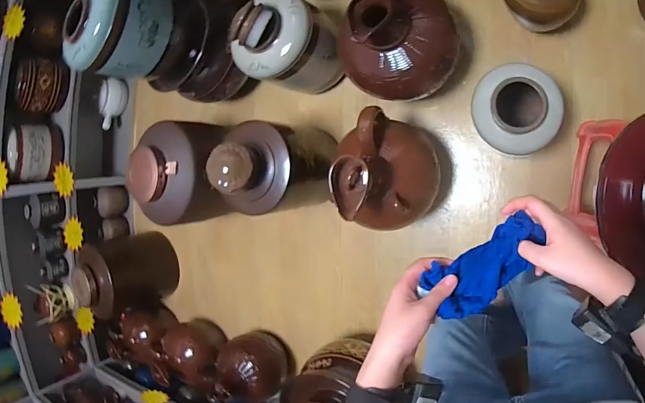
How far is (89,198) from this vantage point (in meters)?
1.67

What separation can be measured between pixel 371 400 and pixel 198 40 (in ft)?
3.65

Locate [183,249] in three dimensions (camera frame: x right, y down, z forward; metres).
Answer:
(-0.618, 0.199, 1.673)

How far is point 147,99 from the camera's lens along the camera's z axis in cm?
175.6

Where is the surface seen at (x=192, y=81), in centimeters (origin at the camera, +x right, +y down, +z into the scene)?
(-43.1, -37.7, 120.1)

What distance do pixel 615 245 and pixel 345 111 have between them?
0.94 meters

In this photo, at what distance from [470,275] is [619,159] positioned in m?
0.45

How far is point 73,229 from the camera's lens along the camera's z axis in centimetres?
152.7

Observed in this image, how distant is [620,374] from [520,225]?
0.821 feet

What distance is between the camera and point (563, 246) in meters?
0.33

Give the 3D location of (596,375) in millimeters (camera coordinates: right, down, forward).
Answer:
(335, 225, 385)

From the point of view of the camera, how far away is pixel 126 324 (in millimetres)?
1715

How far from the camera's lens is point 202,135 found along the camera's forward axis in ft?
3.87

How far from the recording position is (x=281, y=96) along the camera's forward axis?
138.9 cm

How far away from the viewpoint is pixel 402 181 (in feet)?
3.23

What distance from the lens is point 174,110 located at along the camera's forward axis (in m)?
1.77

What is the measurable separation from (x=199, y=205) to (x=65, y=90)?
945 millimetres
